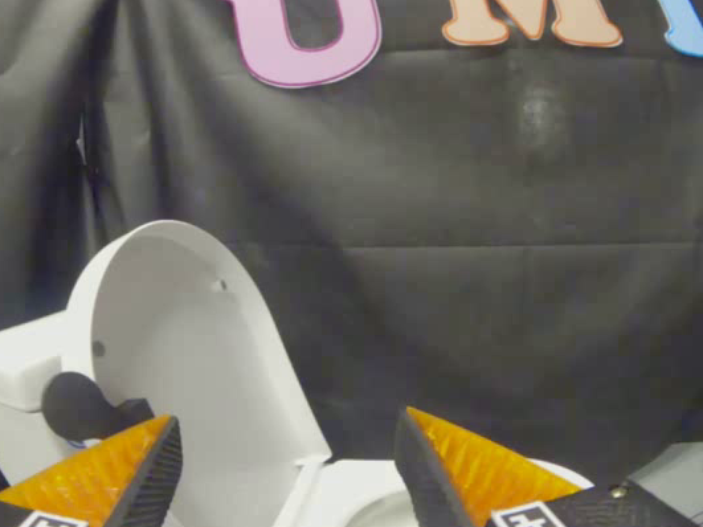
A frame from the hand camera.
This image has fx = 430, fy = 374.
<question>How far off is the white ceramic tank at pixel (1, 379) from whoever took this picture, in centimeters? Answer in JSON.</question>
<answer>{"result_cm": 20.5}</answer>
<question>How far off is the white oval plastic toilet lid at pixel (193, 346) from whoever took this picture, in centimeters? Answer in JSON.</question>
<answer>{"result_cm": 40.4}</answer>
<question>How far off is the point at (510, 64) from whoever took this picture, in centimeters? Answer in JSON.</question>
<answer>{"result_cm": 61.9}</answer>
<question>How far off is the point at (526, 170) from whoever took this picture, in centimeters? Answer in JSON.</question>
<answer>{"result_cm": 65.5}</answer>
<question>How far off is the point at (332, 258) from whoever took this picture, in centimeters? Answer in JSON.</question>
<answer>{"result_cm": 75.0}</answer>
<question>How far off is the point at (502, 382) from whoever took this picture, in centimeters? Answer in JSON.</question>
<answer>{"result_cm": 72.6}</answer>
